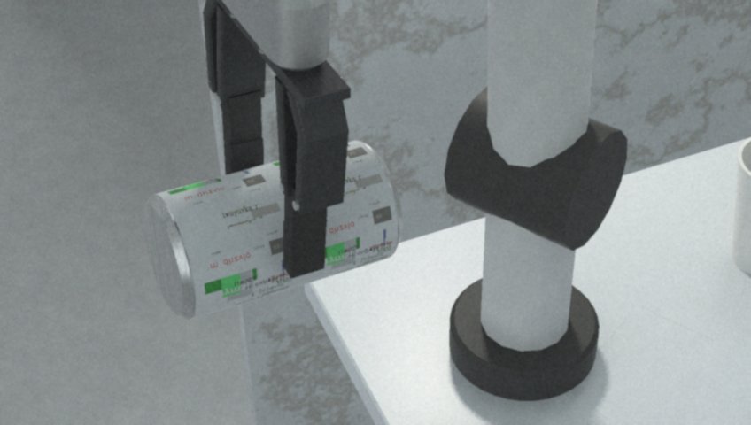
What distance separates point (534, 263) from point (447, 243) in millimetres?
217

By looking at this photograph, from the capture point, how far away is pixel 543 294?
3.296ft

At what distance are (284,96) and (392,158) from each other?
32.88 inches

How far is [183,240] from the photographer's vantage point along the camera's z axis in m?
0.638

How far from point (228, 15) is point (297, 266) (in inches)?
5.00

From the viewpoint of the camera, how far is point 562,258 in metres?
0.989

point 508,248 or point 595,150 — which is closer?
point 595,150

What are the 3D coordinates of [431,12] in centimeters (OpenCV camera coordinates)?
(5.6, -20.0, 132.0)

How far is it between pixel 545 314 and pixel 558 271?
4.3 centimetres

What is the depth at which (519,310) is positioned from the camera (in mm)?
1017

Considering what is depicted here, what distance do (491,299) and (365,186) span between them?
14.79 inches

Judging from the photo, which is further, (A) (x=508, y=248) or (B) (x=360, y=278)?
(B) (x=360, y=278)

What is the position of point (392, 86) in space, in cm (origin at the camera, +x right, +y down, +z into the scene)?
(1.8, -13.0, 136.0)

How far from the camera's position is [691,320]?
1115mm

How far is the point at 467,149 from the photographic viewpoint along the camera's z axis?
3.090ft

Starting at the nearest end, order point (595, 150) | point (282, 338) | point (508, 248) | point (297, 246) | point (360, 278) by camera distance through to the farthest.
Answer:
point (297, 246) < point (595, 150) < point (508, 248) < point (360, 278) < point (282, 338)

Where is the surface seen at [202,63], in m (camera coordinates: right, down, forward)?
(-0.380, -0.328, 2.896)

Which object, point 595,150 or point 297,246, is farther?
point 595,150

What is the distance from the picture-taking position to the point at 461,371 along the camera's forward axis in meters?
1.067

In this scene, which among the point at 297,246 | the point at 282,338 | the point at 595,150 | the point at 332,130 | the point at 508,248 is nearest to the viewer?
the point at 332,130

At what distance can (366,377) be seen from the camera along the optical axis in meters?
1.074

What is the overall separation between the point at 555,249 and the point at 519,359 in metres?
0.110

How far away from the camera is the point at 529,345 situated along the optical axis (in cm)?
104.2
